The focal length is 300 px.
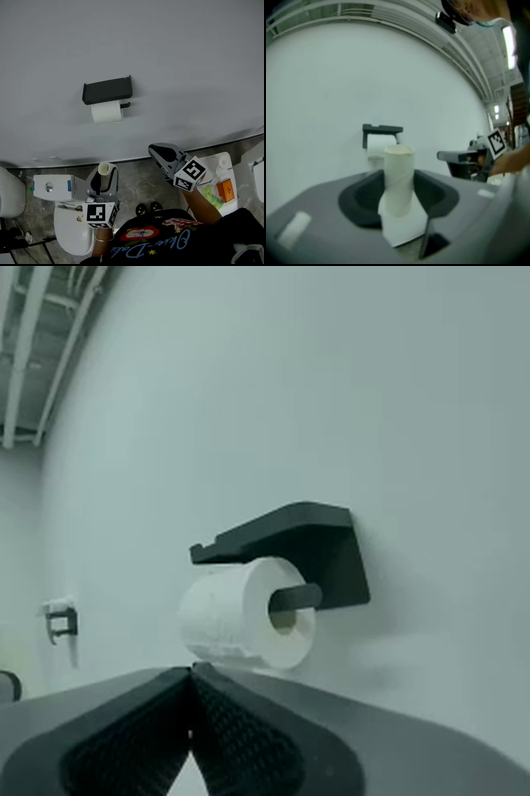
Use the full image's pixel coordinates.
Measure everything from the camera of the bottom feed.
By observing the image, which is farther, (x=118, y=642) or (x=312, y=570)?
(x=118, y=642)

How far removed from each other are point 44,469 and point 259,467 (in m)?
2.20

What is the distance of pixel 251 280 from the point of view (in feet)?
1.43

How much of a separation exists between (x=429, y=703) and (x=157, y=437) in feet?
2.14

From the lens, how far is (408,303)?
27.7cm

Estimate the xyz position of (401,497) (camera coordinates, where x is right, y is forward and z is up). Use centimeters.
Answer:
(13.5, 29.4, 3.2)

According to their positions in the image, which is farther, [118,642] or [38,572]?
[38,572]

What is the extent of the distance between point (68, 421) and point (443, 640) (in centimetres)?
176.2

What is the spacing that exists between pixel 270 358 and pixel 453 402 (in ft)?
0.86

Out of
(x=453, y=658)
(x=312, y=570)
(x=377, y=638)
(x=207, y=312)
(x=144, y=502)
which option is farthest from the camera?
(x=144, y=502)

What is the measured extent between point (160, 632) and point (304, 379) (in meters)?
0.53

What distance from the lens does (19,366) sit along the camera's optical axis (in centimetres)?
123.1

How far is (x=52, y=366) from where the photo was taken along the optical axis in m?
1.58

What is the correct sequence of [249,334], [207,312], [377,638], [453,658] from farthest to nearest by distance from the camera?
[207,312]
[249,334]
[377,638]
[453,658]

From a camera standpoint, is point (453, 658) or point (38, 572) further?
point (38, 572)

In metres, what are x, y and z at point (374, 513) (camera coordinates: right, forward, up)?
(0.113, 0.312, 0.018)

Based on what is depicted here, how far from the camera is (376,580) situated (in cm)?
30.6

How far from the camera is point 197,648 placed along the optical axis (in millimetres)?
288

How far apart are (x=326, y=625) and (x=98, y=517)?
816 mm

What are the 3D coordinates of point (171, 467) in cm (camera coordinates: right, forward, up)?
(-18.6, 57.6, 12.9)

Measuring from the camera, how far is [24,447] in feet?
6.31

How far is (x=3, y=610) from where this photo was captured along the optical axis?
1.47 meters

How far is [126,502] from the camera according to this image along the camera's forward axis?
2.357 ft
